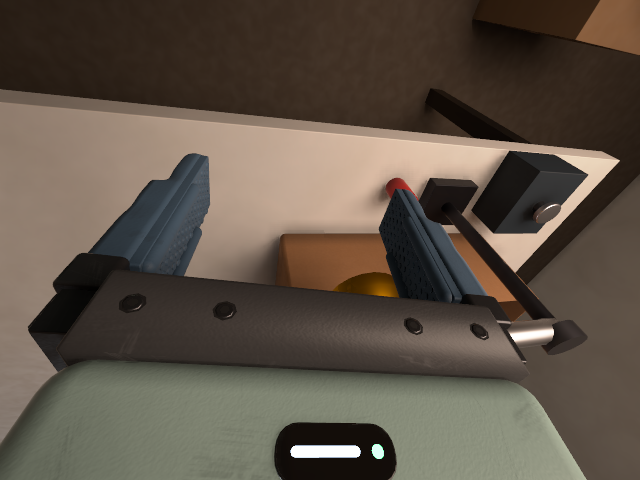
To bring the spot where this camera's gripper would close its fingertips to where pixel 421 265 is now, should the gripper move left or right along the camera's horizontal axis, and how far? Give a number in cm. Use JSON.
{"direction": "right", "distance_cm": 5.1}

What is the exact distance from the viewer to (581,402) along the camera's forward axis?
87.78 inches

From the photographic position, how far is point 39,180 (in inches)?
18.08

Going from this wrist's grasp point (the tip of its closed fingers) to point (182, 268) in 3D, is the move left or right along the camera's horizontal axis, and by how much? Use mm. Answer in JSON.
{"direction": "left", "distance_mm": 43}

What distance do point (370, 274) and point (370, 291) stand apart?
25 mm

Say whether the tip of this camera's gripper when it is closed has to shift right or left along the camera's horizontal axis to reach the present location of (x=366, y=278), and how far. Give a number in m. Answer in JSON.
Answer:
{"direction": "right", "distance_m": 0.069}

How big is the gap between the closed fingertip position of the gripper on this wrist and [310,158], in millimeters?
398

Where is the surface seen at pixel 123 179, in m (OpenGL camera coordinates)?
(-0.336, 0.103, -0.485)

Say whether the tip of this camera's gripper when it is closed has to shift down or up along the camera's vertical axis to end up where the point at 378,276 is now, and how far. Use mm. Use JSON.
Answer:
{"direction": "down", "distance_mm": 70}

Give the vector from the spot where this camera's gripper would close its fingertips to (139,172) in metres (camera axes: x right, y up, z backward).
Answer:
(-0.298, 0.091, -0.331)

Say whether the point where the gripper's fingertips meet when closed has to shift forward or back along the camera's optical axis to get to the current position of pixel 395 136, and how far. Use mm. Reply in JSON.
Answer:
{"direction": "forward", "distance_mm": 396}

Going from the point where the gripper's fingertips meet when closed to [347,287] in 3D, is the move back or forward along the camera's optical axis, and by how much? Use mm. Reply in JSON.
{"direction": "forward", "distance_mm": 211}

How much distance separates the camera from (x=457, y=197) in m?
0.630

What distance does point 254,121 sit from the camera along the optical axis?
1.584 ft

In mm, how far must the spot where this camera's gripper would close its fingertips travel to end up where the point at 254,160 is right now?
392

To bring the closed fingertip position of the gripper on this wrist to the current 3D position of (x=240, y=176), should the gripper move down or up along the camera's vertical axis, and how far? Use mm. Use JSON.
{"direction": "up", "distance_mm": 94}

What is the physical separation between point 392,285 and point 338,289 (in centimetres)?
6.9

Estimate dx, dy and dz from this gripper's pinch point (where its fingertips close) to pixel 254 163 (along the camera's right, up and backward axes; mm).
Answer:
(-109, 115, -361)

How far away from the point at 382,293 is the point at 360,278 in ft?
0.108

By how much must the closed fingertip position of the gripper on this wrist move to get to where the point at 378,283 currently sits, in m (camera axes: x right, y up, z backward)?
(0.083, -0.078, -0.205)
